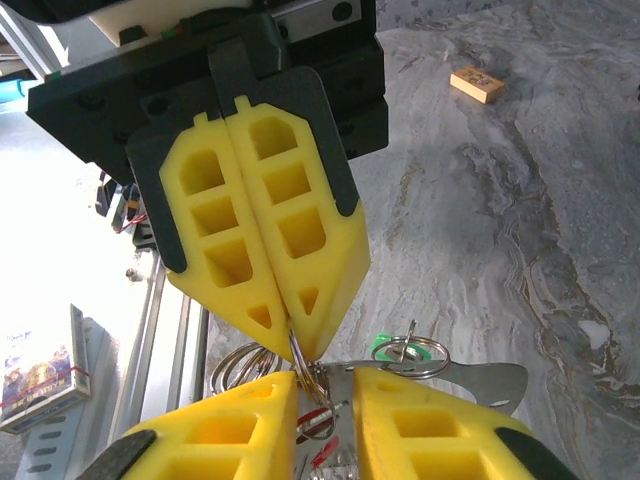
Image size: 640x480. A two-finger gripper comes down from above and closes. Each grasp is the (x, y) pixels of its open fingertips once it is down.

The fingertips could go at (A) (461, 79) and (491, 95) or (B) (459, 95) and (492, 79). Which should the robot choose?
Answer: B

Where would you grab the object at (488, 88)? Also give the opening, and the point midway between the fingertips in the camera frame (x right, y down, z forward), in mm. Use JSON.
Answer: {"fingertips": [[463, 106], [484, 68]], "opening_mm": 86, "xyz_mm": [187, -188, 474]}

